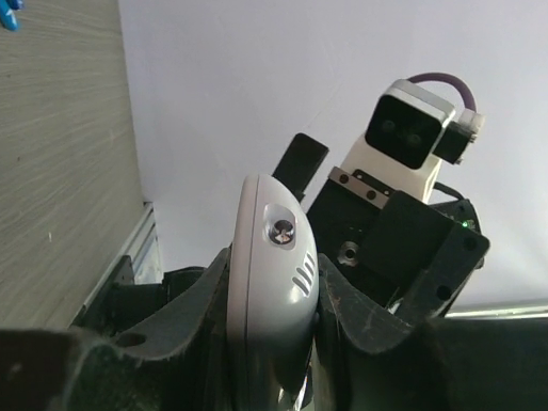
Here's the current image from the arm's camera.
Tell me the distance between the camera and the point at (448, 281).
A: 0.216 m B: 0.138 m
A
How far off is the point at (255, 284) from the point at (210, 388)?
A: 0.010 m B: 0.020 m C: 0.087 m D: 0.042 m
B
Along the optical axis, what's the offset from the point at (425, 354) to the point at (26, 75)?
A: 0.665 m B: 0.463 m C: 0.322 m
C
